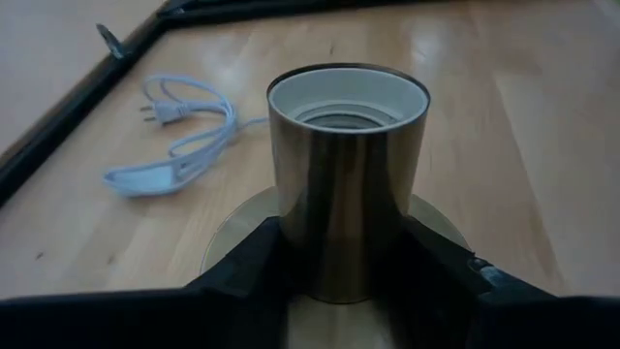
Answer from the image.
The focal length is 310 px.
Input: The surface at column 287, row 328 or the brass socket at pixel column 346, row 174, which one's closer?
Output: The brass socket at pixel column 346, row 174.
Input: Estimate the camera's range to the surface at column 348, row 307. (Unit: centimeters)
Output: Roughly 8.9 centimeters.
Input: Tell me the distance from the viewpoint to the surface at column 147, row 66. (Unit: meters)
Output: Roughly 0.453 meters.
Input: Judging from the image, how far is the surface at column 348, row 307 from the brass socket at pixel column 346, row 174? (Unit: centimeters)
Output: Roughly 4.4 centimeters.
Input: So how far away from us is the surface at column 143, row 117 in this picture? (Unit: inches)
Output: Roughly 14.4 inches.
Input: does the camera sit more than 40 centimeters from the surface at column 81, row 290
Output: No.
